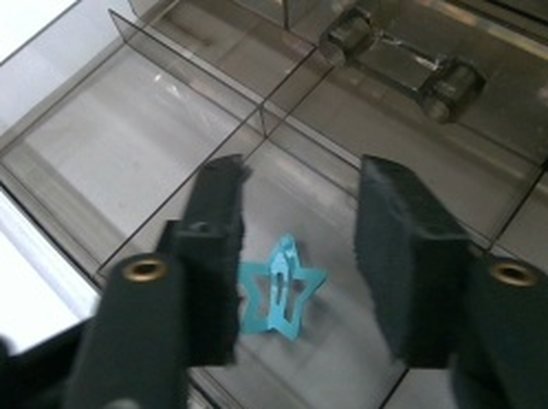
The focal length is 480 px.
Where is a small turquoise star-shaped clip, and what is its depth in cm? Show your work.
Position in the image: (282, 271)
Opposite edges: (282, 236), (282, 333)
Size in the image = 333 - 236 = 97 px
Actual size ≈ 2.6 cm
Distance from the camera = focal length · actual size / size in the image = 480 · 2.6 / 97 = 12.9 cm
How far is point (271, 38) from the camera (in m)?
0.18
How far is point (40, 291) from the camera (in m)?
0.14
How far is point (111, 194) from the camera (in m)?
0.16
